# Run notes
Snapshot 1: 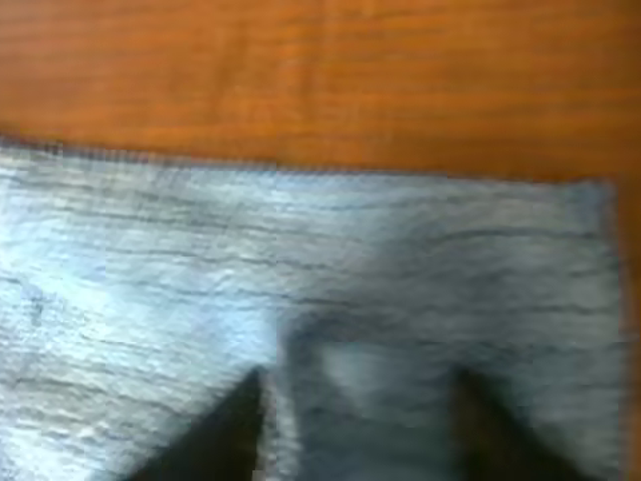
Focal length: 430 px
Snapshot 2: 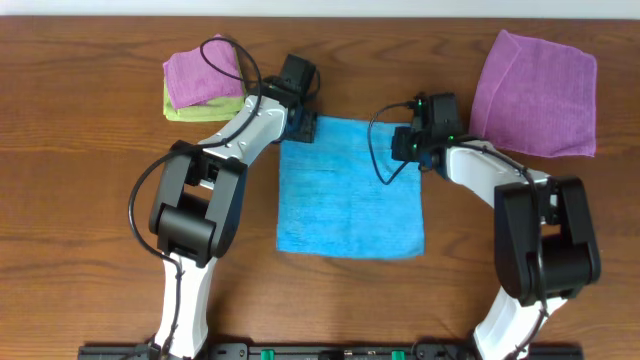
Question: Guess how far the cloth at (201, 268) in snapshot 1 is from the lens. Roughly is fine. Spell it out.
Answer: eleven centimetres

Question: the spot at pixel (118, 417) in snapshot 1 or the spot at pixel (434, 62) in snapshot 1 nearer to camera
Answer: the spot at pixel (434, 62) in snapshot 1

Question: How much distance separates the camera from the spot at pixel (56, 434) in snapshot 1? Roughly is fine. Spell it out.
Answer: thirteen centimetres

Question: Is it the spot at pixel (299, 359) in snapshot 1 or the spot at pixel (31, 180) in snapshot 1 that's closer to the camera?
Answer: the spot at pixel (299, 359) in snapshot 1

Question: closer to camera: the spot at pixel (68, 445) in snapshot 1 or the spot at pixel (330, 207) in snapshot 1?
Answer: the spot at pixel (330, 207) in snapshot 1

